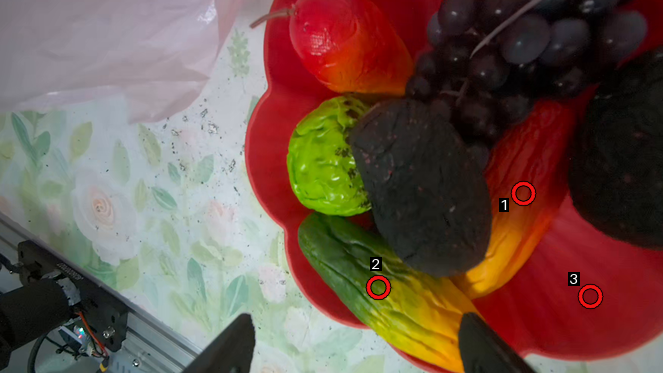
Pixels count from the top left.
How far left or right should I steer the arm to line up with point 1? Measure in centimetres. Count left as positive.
-8.8

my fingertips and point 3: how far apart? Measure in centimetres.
14.0

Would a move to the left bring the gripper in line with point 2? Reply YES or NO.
NO.

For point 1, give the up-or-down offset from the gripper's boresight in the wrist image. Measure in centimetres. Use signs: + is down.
-2.3

